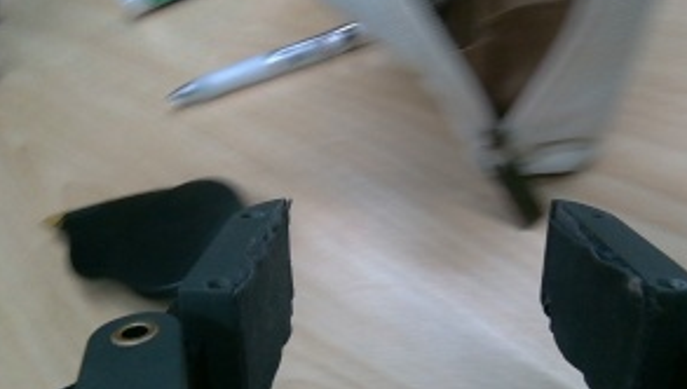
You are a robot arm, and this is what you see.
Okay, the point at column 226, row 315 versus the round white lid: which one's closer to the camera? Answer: no round white lid in this image
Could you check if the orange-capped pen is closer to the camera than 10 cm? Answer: not in view
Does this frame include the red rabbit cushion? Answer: nope
